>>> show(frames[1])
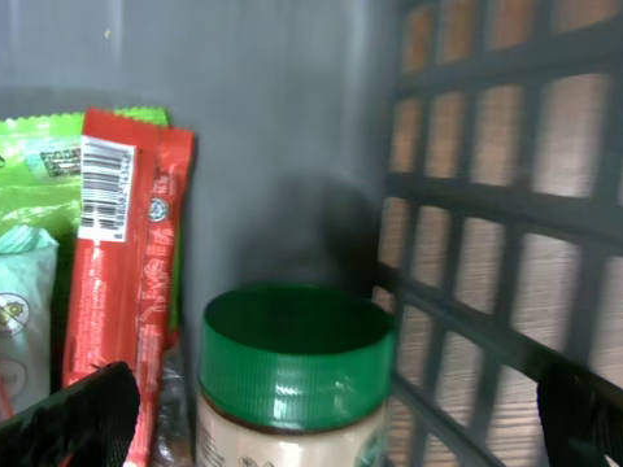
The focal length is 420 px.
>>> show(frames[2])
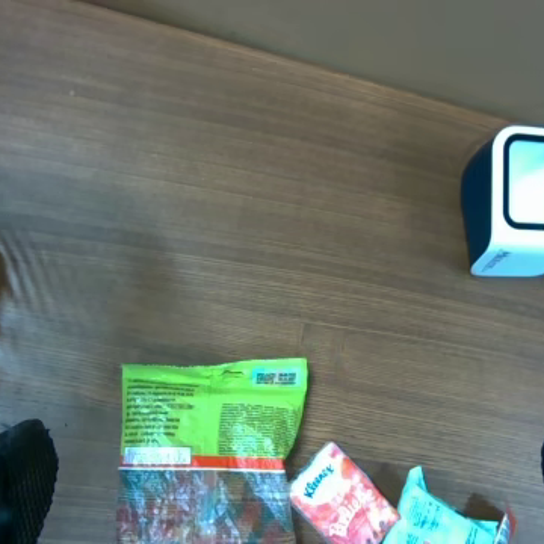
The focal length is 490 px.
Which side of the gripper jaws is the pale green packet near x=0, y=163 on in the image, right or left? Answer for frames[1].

Left

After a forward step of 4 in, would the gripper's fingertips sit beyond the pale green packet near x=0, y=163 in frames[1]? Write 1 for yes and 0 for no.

1

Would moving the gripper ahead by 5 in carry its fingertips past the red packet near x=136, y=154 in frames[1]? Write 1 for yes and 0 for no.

1

